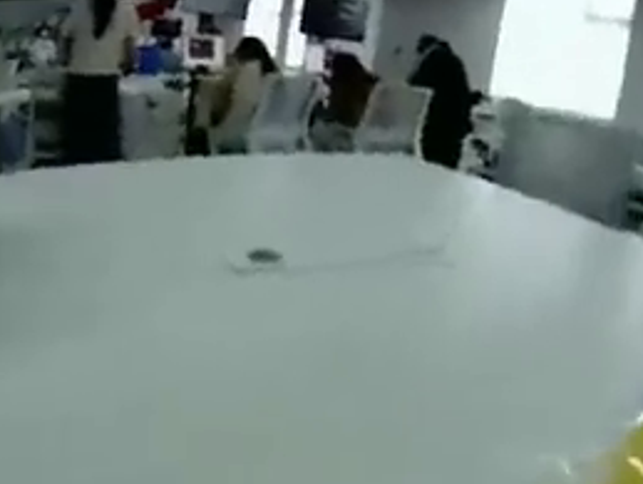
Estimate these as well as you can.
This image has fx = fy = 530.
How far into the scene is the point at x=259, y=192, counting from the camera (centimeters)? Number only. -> 86.1
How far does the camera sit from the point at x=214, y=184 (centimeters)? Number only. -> 88.1
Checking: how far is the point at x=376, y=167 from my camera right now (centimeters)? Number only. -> 116.7
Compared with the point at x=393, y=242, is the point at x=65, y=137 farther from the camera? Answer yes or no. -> Yes
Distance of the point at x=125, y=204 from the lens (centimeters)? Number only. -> 74.3
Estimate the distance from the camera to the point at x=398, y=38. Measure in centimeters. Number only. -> 657.3
